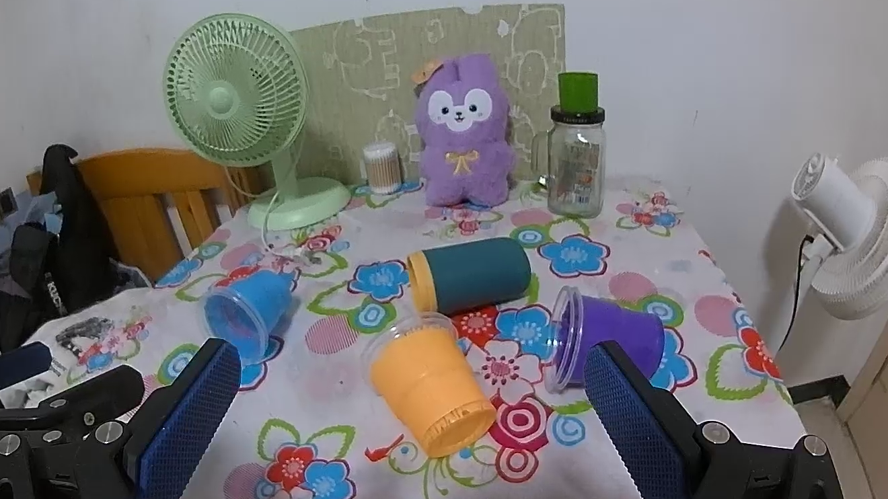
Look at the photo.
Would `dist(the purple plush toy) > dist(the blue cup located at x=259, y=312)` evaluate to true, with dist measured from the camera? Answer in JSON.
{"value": "yes"}
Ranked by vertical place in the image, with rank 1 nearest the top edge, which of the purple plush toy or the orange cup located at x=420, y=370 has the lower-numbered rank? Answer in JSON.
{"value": "the purple plush toy"}
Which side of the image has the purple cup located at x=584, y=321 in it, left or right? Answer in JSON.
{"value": "right"}
